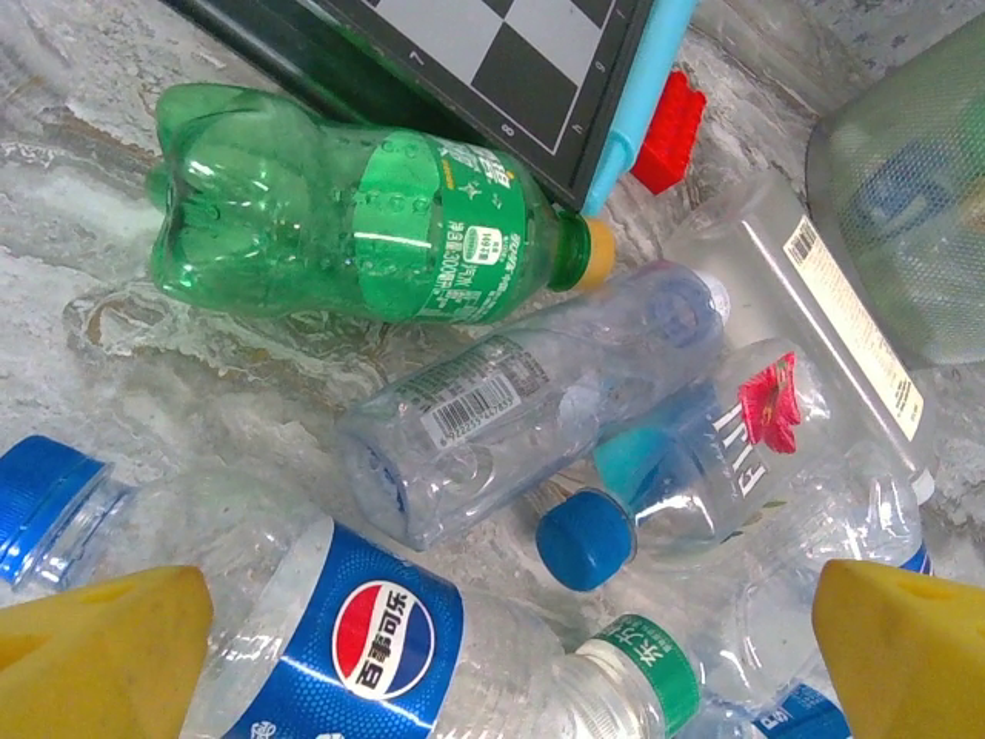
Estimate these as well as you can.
For this image, determine the depth of the green plastic bottle at (299, 211). In cm, please.
15
Looking at the blue cap at (587, 535), how wide is it? In cm, please.
3
Estimate the actual length of the green plastic bottle at (299, 211). In cm, please.
16
Teleop here, how wide is the green plastic bottle at (299, 211) so I can set the jaws? In cm, please.
5
The green plastic bottle at (299, 211) and the blue cap at (587, 535): distance? In cm, please.
13
Tell me the distance from the viewpoint to the blue cap at (587, 535). In cm, please.
20
